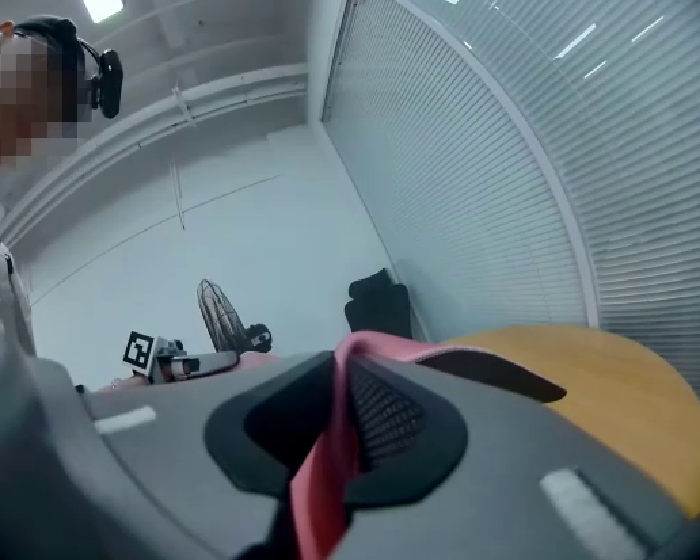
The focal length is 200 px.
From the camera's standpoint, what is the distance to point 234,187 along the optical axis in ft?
4.667

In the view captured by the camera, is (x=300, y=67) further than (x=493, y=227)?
Yes

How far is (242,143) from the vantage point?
4.740 ft

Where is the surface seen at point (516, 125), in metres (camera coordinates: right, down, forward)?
(0.469, -0.406, 0.377)

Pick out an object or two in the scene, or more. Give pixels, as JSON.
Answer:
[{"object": "desk", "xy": [609, 385]}]

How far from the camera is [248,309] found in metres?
1.434

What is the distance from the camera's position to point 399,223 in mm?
1138

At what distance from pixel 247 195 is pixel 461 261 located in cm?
157.0

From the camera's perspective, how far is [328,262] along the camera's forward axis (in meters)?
1.575

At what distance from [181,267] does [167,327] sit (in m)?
0.480

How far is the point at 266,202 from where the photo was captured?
1.479 metres

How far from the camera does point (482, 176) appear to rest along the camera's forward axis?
570mm

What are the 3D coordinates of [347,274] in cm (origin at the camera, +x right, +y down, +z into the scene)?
(-1.5, -4.2, 160.6)

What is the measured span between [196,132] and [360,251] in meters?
1.946

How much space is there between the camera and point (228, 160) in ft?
4.642

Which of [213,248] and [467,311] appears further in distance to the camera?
[213,248]

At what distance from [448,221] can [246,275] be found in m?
1.374

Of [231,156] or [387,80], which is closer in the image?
[387,80]
